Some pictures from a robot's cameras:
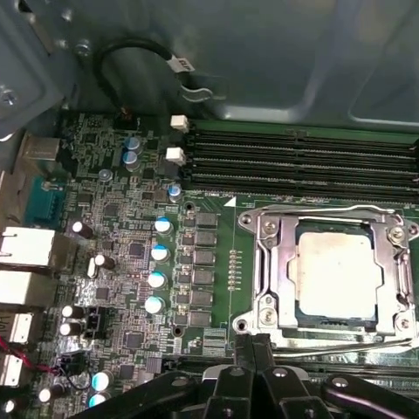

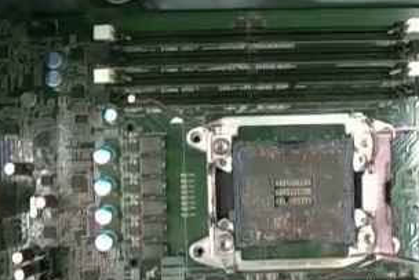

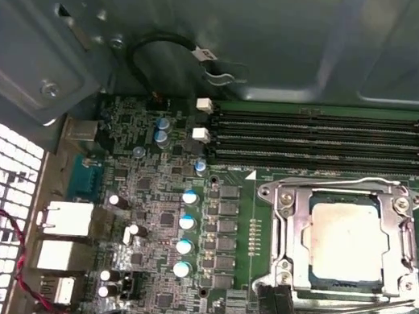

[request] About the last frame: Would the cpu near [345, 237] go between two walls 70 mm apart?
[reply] yes
